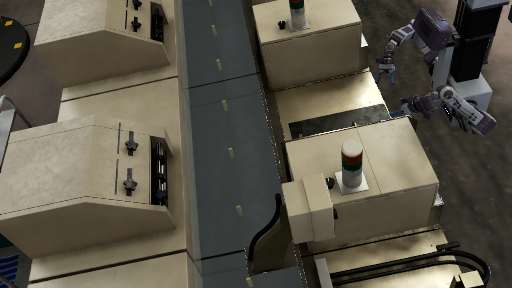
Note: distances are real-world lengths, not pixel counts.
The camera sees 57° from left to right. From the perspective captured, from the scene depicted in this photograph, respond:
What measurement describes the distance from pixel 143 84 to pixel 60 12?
0.65 metres

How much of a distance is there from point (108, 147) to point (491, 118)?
5.276 ft

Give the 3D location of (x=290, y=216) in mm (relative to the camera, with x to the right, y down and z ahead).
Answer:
(118, 247, 1610)

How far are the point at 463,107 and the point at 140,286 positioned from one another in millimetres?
1501

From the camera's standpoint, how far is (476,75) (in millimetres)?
2189

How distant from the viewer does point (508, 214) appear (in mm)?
3152

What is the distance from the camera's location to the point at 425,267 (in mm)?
2108

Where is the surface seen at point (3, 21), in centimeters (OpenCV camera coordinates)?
(-297.6, -144.4, 556.6)

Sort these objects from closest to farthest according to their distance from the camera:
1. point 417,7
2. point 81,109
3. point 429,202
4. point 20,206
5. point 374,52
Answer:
point 20,206, point 429,202, point 81,109, point 374,52, point 417,7

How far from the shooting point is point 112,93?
2783 millimetres

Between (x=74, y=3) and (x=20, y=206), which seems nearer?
(x=20, y=206)

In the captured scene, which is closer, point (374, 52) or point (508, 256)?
point (508, 256)

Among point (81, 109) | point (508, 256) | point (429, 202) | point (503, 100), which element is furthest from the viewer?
point (503, 100)

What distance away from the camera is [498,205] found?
3204 mm

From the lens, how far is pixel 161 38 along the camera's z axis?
2.76 metres

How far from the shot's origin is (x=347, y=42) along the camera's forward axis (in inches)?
110.50

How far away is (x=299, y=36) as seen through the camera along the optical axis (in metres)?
2.72

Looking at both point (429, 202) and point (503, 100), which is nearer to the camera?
point (429, 202)

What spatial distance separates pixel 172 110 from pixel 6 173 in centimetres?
89.7

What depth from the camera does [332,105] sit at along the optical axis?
9.335 ft

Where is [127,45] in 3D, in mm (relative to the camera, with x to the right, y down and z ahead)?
(-737, -565, 2710)

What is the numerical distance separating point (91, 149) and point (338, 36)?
1.54 metres

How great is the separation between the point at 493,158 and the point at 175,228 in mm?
2489
